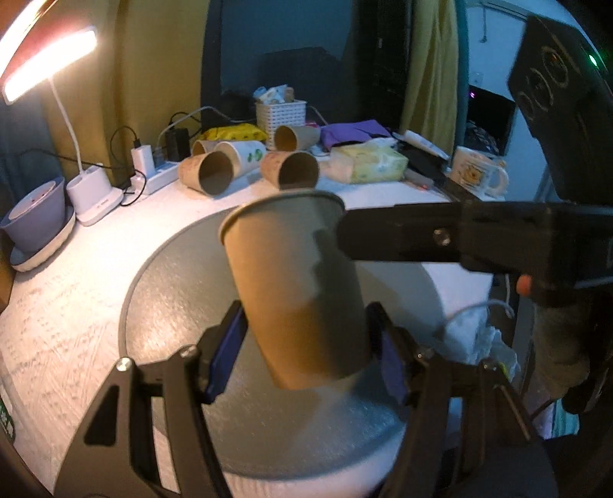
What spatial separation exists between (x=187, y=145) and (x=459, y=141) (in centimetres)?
119.2

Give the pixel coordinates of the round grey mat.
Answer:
(172, 291)

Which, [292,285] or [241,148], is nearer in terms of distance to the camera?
[292,285]

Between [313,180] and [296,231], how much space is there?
27.4 centimetres

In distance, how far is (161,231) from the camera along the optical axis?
27.4cm

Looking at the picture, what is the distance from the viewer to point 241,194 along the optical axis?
0.357 m

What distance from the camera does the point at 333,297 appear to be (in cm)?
9.2

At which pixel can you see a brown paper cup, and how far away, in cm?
(299, 291), 9.0 cm

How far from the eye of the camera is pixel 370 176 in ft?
1.256

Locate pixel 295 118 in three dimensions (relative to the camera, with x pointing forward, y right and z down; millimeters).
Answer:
(499, -21, -307)

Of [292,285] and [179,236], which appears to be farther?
[179,236]

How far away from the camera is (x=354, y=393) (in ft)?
0.451

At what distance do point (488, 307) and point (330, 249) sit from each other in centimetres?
22.8

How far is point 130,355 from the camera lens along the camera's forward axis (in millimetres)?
141

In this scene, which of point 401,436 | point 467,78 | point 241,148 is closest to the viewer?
point 401,436

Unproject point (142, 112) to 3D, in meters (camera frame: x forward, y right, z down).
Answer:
(0.323, -0.318, -0.267)

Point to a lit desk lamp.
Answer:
[91,191]

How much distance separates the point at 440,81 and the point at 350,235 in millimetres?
1242

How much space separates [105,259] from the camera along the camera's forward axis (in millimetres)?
224

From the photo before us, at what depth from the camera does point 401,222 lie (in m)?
0.064
